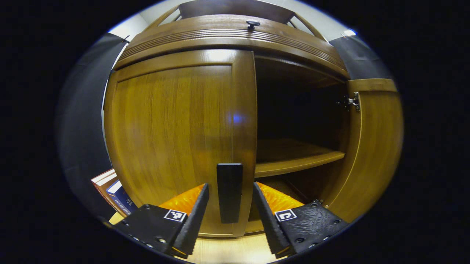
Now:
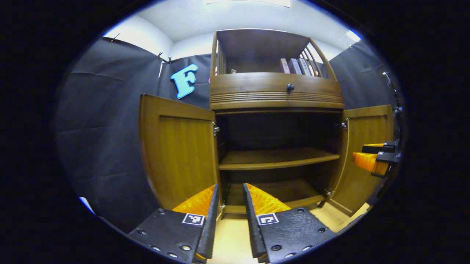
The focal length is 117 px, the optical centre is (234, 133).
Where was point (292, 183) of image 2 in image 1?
hidden
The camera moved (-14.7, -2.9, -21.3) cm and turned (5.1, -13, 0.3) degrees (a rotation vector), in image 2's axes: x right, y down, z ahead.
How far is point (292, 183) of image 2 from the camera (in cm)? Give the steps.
In image 1: hidden, so can't triangulate
Depth: about 65.1 cm
